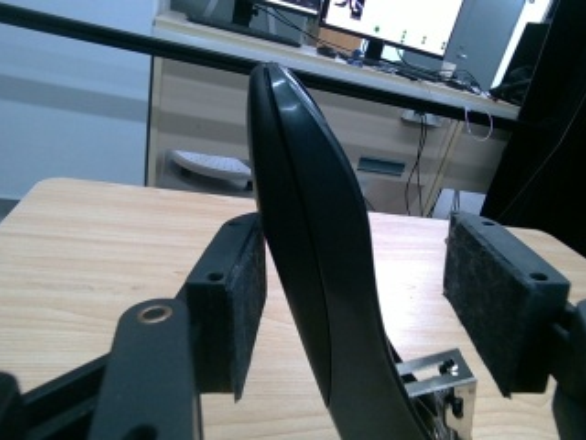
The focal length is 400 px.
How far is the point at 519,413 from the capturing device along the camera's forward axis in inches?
11.98

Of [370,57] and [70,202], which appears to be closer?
[70,202]

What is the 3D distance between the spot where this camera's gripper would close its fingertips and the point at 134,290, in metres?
0.280

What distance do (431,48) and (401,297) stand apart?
170.5 centimetres

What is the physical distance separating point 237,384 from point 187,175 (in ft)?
6.550

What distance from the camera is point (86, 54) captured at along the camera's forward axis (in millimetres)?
1230

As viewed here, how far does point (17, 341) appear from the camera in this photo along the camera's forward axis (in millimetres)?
276

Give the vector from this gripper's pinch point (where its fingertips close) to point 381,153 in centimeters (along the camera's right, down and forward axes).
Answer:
(35.6, -28.7, 153.1)

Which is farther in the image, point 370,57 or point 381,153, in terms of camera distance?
point 370,57

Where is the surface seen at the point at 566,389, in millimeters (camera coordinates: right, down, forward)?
(47, 29, 66)

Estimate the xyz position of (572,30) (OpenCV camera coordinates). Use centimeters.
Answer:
(88.9, -60.4, 120.6)

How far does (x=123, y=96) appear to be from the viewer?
1.305 m

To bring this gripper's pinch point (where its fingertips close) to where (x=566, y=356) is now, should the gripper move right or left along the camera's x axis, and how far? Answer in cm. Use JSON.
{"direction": "right", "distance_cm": 3.1}

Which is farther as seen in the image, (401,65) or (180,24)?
(401,65)

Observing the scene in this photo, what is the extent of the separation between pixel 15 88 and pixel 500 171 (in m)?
1.621

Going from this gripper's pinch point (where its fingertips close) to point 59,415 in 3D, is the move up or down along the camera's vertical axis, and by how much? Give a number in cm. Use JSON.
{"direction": "down", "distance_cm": 2.2}

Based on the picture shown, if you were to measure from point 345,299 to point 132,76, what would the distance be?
4.573ft

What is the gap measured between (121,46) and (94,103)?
375mm

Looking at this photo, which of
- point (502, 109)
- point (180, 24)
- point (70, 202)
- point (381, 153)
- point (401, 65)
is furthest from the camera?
point (401, 65)

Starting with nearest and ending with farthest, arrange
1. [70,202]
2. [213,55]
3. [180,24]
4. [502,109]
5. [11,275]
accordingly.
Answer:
[11,275] → [70,202] → [213,55] → [180,24] → [502,109]

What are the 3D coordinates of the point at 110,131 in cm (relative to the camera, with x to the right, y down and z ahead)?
(-60.1, -29.4, 134.6)

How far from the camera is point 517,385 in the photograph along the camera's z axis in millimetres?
75

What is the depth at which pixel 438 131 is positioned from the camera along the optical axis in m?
1.596

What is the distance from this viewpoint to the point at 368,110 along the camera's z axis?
1550mm

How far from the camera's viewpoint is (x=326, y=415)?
0.270 meters

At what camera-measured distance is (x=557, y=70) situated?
4.129 ft

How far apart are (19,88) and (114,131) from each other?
0.278 metres
